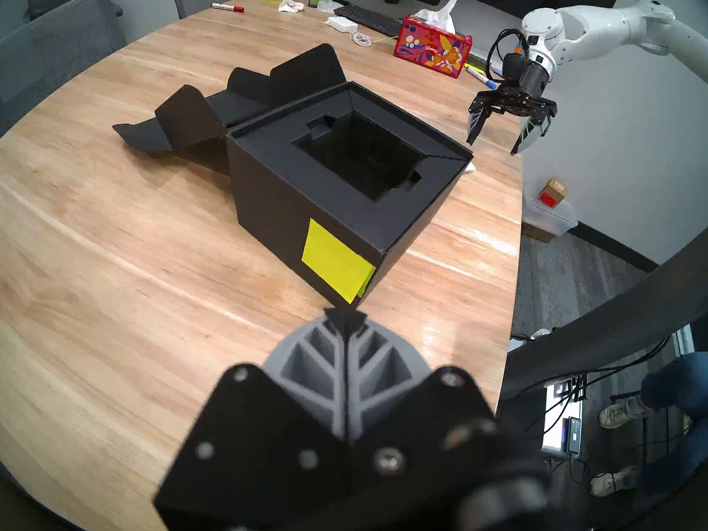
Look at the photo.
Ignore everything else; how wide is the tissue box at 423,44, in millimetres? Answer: 120 millimetres
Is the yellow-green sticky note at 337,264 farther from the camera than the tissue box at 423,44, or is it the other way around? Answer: the tissue box
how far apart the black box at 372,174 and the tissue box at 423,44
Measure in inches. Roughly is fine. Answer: 28 inches
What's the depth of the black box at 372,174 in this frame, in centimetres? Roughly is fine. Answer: 44 centimetres
